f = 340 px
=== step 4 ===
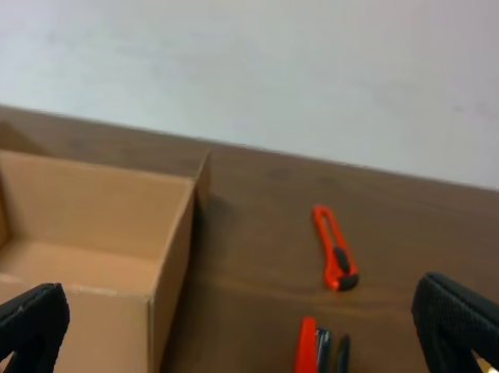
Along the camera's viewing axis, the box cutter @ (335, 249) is 386mm out.
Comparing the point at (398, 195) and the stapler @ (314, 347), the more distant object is the point at (398, 195).
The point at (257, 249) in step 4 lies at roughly 382mm from the camera.
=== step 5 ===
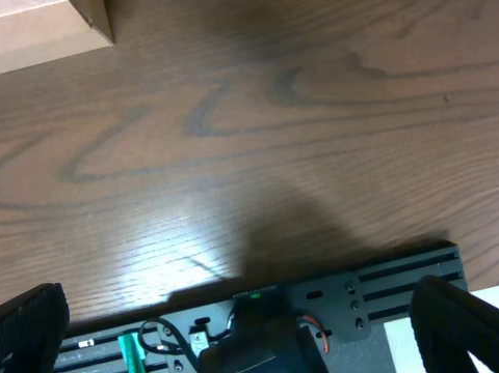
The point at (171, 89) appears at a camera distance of 333mm.
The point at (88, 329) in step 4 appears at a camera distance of 188mm.
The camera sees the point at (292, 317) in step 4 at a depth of 309mm.
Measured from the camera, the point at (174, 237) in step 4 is 234mm away.
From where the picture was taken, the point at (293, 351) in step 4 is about 279mm away.
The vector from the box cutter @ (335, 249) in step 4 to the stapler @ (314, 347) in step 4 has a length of 142mm.
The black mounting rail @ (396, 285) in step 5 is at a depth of 334mm.
